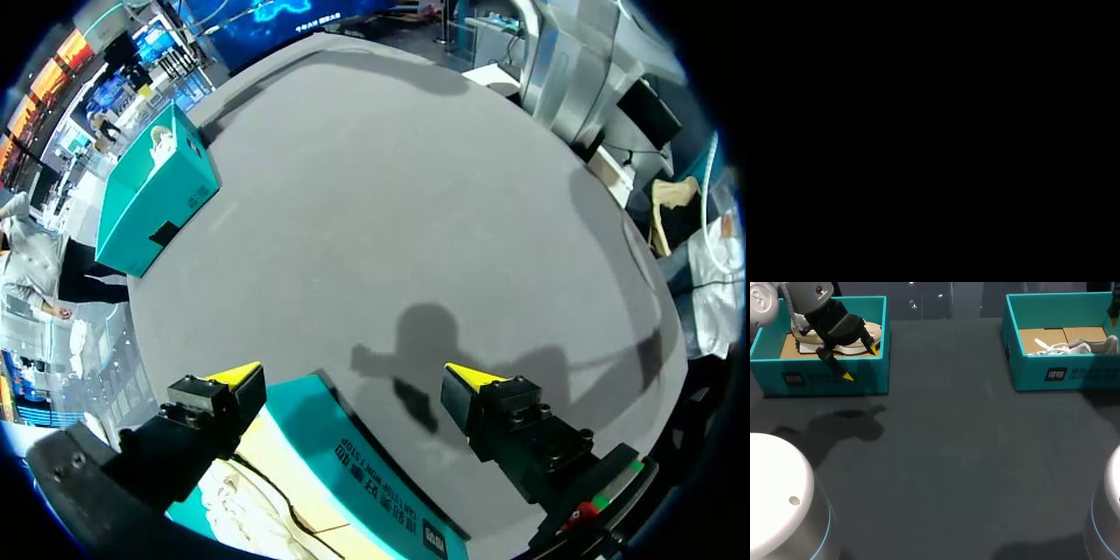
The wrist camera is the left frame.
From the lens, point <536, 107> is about 488 mm away.
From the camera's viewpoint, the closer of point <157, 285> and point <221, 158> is point <157, 285>.
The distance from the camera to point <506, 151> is 334 mm.
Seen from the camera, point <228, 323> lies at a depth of 331 mm.
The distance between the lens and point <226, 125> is 484 mm.
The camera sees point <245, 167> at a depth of 413 mm.
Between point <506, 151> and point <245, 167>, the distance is 489 mm.
